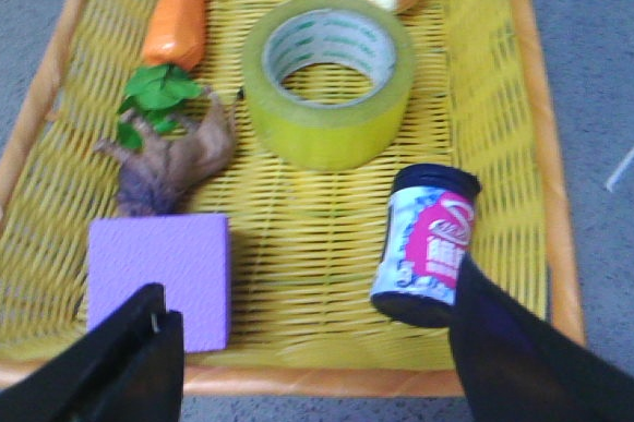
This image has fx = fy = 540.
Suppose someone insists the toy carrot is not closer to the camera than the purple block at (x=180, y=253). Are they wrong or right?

right

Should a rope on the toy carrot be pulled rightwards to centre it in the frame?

yes

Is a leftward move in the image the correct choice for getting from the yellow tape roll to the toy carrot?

yes

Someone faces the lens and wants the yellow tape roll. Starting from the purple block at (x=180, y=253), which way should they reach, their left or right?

left

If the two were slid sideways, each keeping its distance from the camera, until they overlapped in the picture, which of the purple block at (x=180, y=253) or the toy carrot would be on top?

the purple block

